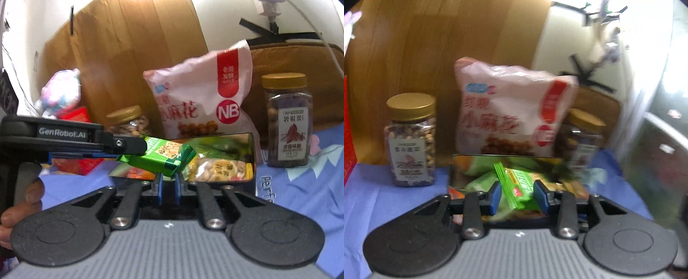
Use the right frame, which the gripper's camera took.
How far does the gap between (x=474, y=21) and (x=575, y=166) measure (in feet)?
1.232

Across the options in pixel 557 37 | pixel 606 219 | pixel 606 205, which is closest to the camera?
pixel 606 219

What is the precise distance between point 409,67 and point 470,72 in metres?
0.123

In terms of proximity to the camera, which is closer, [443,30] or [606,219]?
[606,219]

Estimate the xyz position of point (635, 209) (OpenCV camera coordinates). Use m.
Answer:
(0.315, 0.170, 0.327)

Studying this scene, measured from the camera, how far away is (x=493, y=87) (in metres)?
0.246

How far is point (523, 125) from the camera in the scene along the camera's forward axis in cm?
28.4

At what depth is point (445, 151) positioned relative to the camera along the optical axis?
1.062 ft

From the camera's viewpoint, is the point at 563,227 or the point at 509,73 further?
the point at 509,73

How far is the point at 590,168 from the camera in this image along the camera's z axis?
1.452 ft

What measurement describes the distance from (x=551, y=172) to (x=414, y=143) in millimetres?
257

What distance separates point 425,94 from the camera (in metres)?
0.247

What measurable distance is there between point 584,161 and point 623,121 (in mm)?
294

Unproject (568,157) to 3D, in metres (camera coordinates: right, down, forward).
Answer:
(0.110, 0.023, 0.348)

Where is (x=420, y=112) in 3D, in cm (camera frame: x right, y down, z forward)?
(-14.8, -5.2, 20.1)

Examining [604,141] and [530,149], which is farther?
[604,141]

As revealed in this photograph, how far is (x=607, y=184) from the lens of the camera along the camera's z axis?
1.245 ft

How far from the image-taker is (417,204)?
0.218 m

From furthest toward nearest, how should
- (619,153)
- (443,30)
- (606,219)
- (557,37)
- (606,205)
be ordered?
(619,153), (557,37), (443,30), (606,205), (606,219)

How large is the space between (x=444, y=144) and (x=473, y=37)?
0.225m

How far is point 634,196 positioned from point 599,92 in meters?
0.327

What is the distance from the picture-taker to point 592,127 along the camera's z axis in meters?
0.321

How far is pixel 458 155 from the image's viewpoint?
9.31 inches
